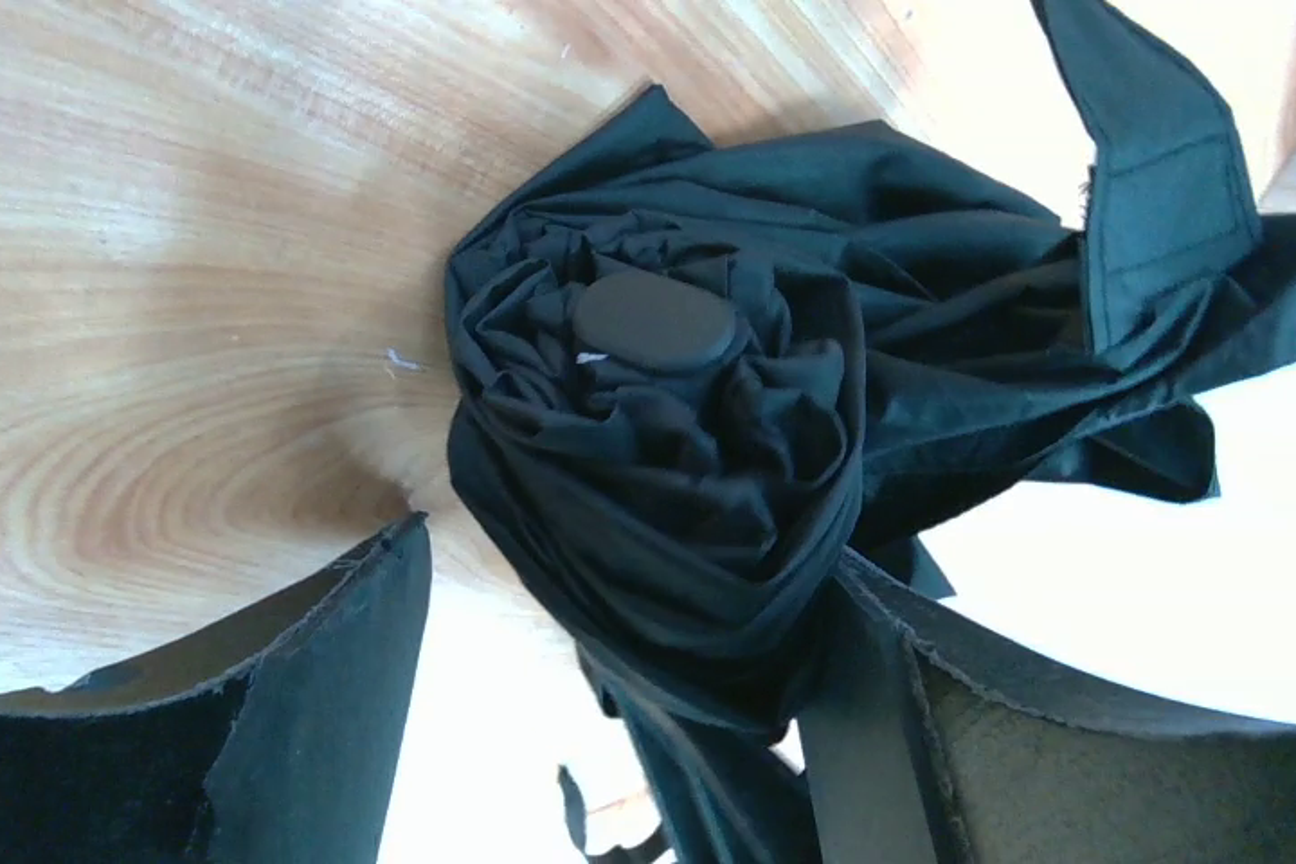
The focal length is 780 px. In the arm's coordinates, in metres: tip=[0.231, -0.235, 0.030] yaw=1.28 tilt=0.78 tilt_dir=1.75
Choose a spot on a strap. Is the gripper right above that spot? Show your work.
Strap: pixel (1170, 229)
Where the gripper would land: (524, 472)
Offset right in the picture ≈ 0.066 m
Offset up in the picture ≈ 0.061 m
Picture right, in the arm's axes = (cos(yaw), sin(yaw)) = (cos(1.28), sin(1.28)) = (0.287, 0.958)
Picture up, in the arm's axes = (-sin(yaw), cos(yaw)) = (-0.958, 0.287)
Move = offset right × picture right + offset up × picture up = 0.066 × (0.287, 0.958) + 0.061 × (-0.958, 0.287) = (-0.039, 0.081) m
New position = tip + move = (0.231, -0.235) + (-0.039, 0.081) = (0.192, -0.154) m
Distance to move = √((-0.039)² + 0.081²) = 0.090 m
Lined up (within 0.02 m)? 0.090 ≥ 0.02, so no
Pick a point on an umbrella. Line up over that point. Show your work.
Umbrella: pixel (794, 341)
Where the gripper would land: (524, 472)
Offset right in the picture ≈ 0.019 m
Offset up in the picture ≈ 0.043 m
Picture right, in the arm's axes = (cos(yaw), sin(yaw)) = (cos(1.28), sin(1.28)) = (0.287, 0.958)
Picture up, in the arm's axes = (-sin(yaw), cos(yaw)) = (-0.958, 0.287)
Move = offset right × picture right + offset up × picture up = 0.019 × (0.287, 0.958) + 0.043 × (-0.958, 0.287) = (-0.036, 0.031) m
New position = tip + move = (0.231, -0.235) + (-0.036, 0.031) = (0.195, -0.204) m
Distance to move = √((-0.036)² + 0.031²) = 0.048 m
Lined up already (within 0.02 m)? 0.048 ≥ 0.02, so no
